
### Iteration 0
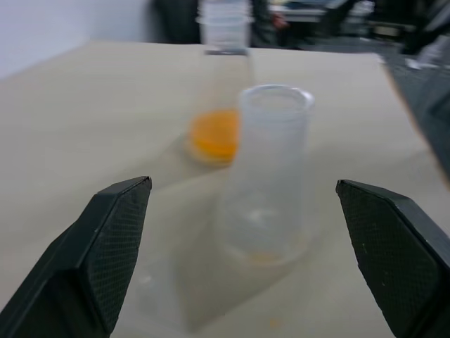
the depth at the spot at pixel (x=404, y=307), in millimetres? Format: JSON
{"result_mm": 65}
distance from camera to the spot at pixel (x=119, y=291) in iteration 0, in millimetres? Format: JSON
{"result_mm": 71}
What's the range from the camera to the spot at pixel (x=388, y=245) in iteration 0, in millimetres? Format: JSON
{"result_mm": 71}

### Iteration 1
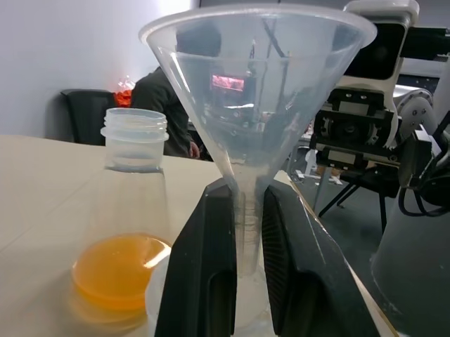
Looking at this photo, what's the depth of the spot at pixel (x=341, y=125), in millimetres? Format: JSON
{"result_mm": 200}
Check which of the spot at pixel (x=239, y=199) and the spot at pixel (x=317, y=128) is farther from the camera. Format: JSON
{"result": "spot at pixel (x=317, y=128)"}
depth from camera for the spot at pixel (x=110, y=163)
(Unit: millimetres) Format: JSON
{"result_mm": 192}

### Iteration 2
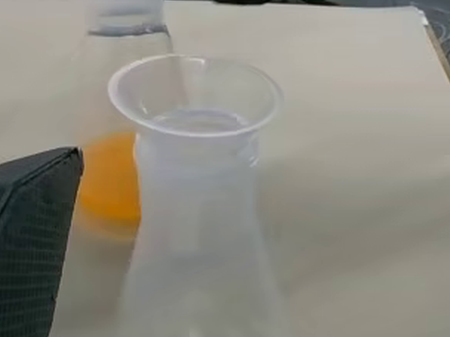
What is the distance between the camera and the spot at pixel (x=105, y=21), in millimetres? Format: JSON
{"result_mm": 260}
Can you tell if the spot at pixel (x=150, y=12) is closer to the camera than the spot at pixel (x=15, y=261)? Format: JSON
{"result": false}

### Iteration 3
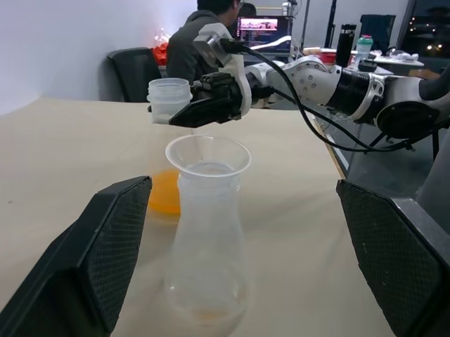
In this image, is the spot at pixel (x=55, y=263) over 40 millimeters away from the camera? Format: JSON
{"result": true}

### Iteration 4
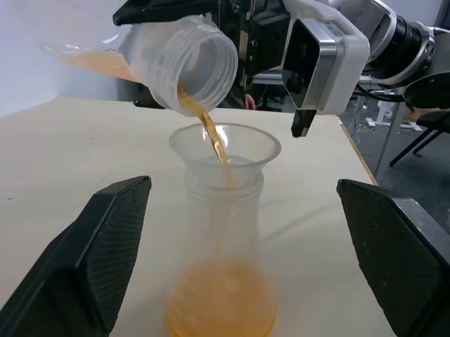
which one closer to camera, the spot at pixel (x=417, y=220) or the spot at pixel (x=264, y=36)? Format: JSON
{"result": "spot at pixel (x=417, y=220)"}
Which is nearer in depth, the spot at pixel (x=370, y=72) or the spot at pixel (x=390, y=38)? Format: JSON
{"result": "spot at pixel (x=390, y=38)"}

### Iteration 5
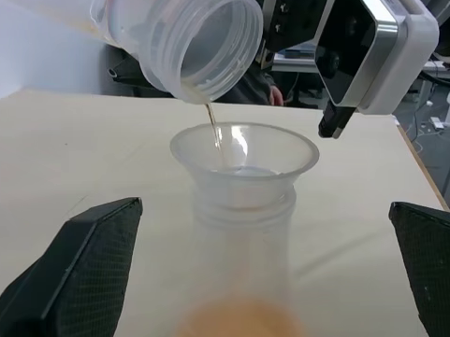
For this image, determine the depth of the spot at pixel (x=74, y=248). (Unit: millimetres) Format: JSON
{"result_mm": 66}
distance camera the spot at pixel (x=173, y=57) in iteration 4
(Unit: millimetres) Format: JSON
{"result_mm": 149}
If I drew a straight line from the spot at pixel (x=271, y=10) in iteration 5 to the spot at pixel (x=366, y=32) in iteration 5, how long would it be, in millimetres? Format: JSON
{"result_mm": 51}
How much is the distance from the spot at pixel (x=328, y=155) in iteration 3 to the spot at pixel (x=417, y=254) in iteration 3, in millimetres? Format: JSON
{"result_mm": 467}
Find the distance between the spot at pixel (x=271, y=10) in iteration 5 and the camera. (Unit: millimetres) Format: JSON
{"result_mm": 170}
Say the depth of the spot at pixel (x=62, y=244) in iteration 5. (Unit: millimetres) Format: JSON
{"result_mm": 67}
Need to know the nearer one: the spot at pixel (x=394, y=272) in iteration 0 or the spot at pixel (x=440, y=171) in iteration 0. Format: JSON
{"result": "spot at pixel (x=394, y=272) in iteration 0"}
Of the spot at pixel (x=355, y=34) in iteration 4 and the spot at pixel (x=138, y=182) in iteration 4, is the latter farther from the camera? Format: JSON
{"result": false}
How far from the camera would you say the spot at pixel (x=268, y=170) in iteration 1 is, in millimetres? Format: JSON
{"result_mm": 86}
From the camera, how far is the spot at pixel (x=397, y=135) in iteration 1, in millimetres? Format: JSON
{"result_mm": 207}
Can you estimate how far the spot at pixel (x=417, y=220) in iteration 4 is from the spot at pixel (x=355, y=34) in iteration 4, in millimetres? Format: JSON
{"result_mm": 104}
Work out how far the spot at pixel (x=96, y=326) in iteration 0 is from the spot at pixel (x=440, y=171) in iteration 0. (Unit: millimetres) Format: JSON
{"result_mm": 370}
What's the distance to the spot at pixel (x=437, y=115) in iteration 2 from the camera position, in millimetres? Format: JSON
{"result_mm": 472}
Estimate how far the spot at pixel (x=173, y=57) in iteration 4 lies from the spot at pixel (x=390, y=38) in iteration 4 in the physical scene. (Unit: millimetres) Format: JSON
{"result_mm": 200}
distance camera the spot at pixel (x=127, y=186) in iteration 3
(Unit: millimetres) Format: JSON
{"result_mm": 83}
